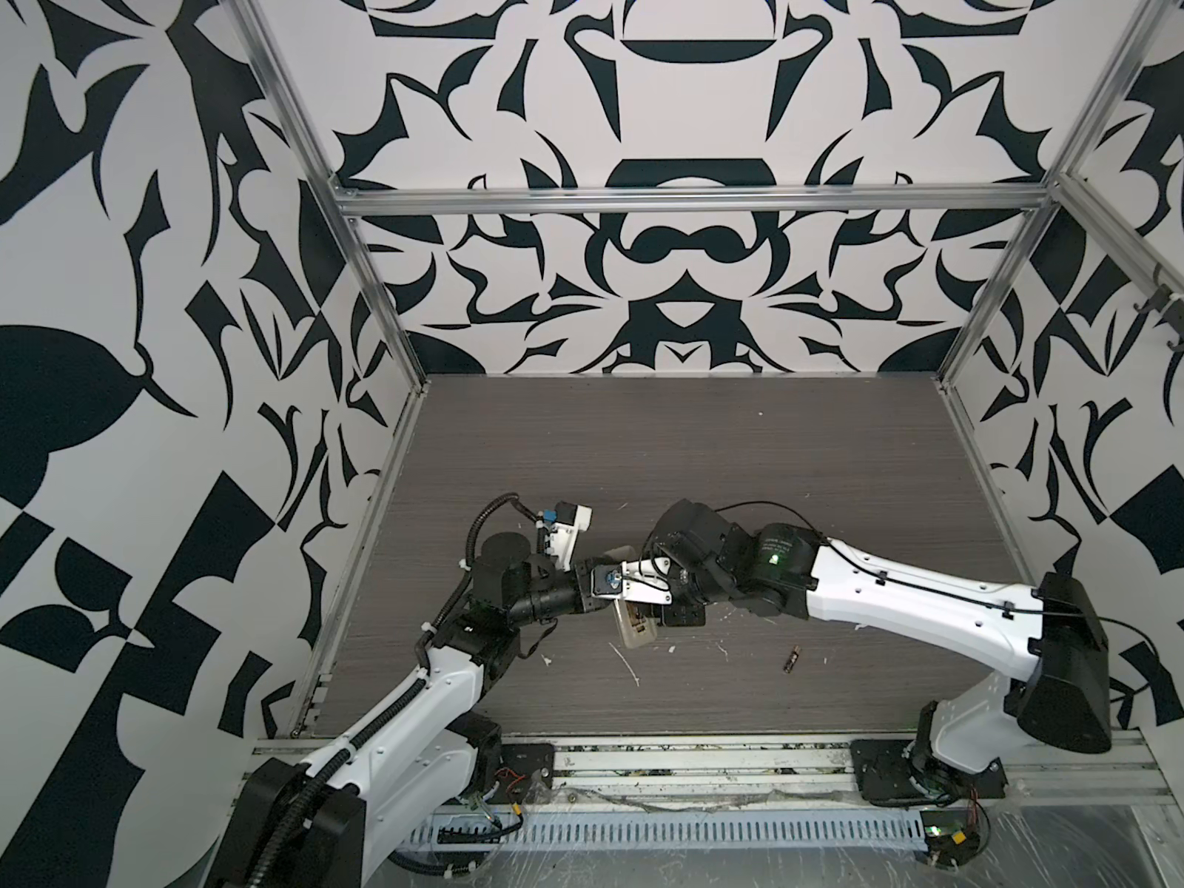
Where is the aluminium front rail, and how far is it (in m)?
(996, 774), 0.749 m
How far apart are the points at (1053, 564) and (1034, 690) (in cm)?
66.1
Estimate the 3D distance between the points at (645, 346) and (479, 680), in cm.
78.4
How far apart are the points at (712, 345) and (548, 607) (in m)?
0.712
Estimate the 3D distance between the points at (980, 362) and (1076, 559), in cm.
44.1
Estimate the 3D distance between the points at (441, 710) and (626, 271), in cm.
80.2
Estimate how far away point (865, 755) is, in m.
0.762
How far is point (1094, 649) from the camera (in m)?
0.471
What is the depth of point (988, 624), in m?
0.445
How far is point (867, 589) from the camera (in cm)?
49.0
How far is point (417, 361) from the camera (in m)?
1.233
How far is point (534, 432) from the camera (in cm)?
119.5
